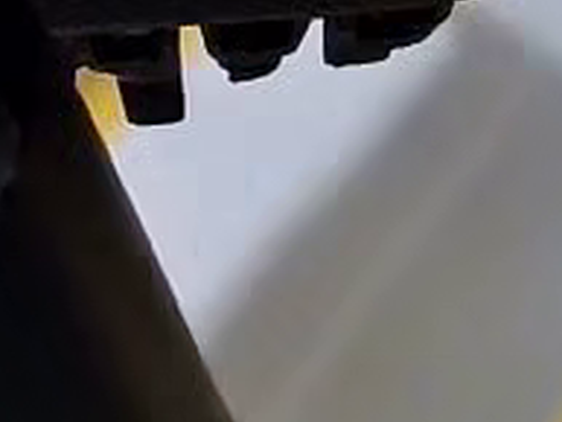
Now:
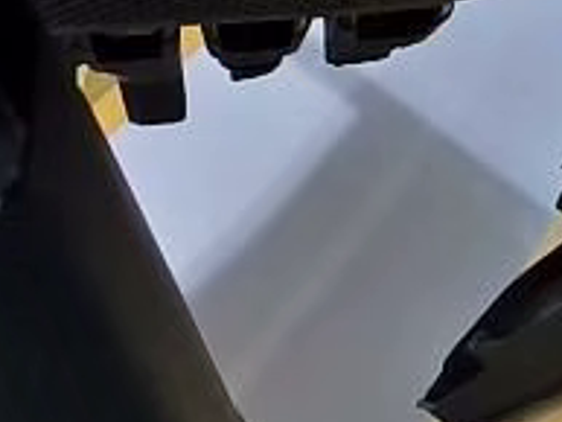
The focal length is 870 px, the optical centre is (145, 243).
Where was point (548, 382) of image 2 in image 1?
out of view
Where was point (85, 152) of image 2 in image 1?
on the gripper
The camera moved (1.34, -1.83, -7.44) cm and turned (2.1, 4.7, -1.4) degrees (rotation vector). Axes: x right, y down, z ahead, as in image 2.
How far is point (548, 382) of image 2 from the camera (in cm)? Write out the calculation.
Match in image 1: out of view, so can't triangulate
Estimated depth ≈ 47.2 cm
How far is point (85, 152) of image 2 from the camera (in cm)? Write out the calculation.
Match in image 1: it moves with the camera, so can't triangulate
Estimated depth ≈ 6.0 cm
